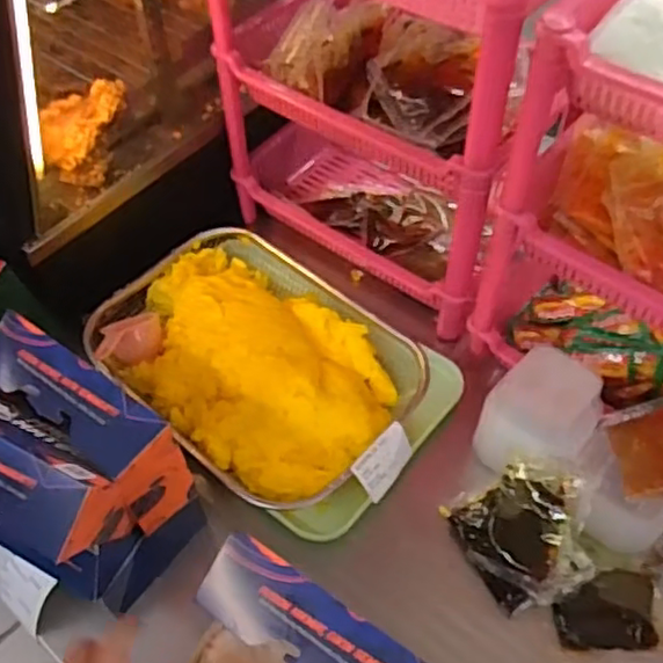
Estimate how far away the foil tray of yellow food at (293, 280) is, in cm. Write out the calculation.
Endpoints: (138, 277), (350, 476)
True span: about 26.7 cm
Apparent span = sqrt((350 - 138)^2 + (476 - 277)^2) = 291 px
Focal length: about 750 px
Depth = focal length * true span / apparent span = 750 * 26.7 / 291 = 68.8 cm
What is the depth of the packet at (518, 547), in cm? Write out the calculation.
Endpoints: (499, 475), (572, 590)
True span: about 10.6 cm
Apparent span = sqrt((572 - 499)^2 + (590 - 475)^2) = 136 px
Depth = focal length * true span / apparent span = 750 * 10.6 / 136 = 58.5 cm
